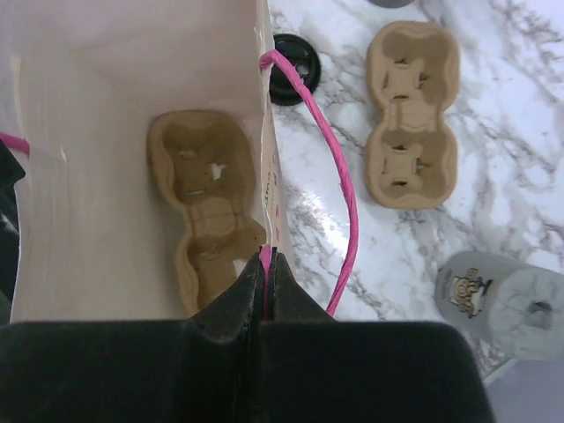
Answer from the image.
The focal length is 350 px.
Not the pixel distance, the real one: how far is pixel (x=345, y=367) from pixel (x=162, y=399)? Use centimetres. about 1.7 centimetres
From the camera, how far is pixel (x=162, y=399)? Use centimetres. about 3.1 centimetres
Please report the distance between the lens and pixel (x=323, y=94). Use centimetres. about 45.1 centimetres
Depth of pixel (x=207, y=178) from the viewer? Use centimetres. about 33.6 centimetres
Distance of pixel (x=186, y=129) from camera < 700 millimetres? yes
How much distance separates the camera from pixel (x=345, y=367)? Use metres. about 0.031 metres
